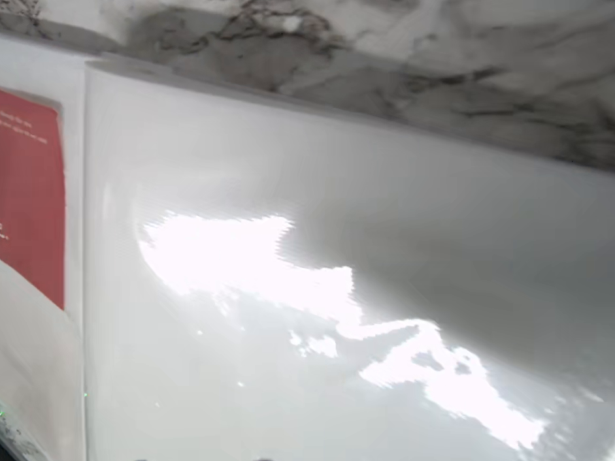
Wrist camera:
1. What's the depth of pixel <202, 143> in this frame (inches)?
4.9 inches
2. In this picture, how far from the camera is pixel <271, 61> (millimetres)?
137 millimetres
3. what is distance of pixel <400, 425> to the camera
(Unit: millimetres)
135 millimetres
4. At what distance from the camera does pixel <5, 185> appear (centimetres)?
19.7 centimetres
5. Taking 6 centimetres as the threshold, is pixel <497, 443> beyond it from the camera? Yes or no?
yes
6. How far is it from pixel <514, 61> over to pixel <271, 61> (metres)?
0.062 metres
